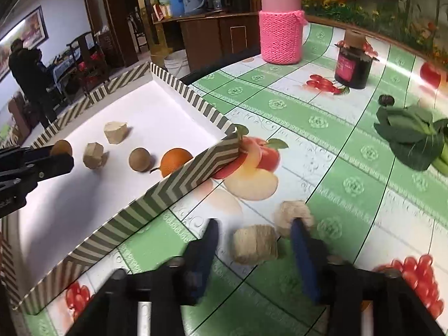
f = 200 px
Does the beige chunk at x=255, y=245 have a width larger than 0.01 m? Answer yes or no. yes
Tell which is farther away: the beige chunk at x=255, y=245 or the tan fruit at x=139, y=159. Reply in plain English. Of the beige chunk at x=255, y=245 and the tan fruit at x=139, y=159, the one with the larger depth is the tan fruit.
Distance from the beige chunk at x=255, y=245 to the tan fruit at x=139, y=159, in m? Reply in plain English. Straight-line distance, the tan fruit at x=139, y=159 to the beige chunk at x=255, y=245: 0.128 m.
